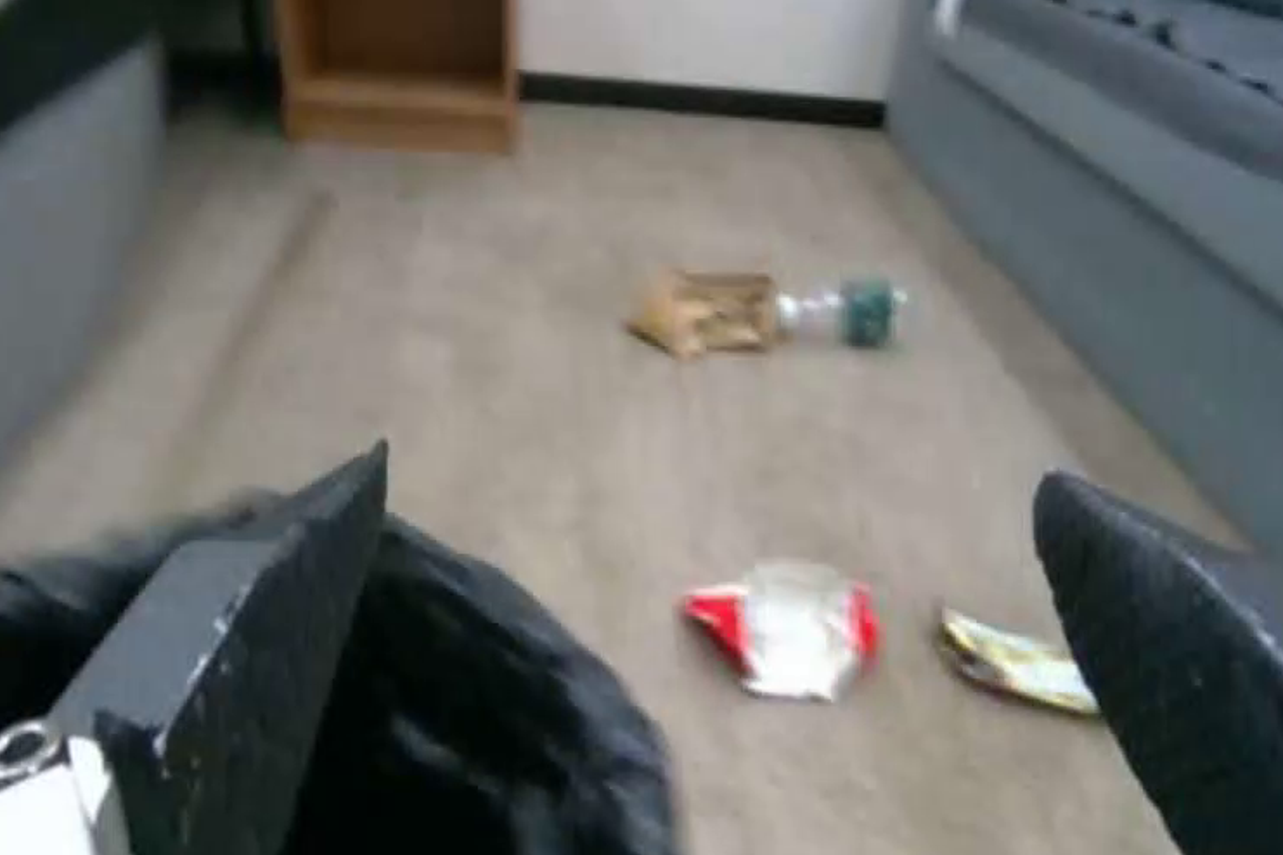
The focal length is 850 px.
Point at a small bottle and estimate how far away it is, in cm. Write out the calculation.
Position in the image: (861, 310)
Edge pixels: (780, 313), (899, 313)
Size in pixels = 899 - 780 = 119 px
Actual size ≈ 15.5 cm
Distance = focal length · actual size / size in pixels = 850 · 15.5 / 119 = 110.7 cm
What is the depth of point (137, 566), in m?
0.278
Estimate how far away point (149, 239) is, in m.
1.147
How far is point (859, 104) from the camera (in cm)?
191.1
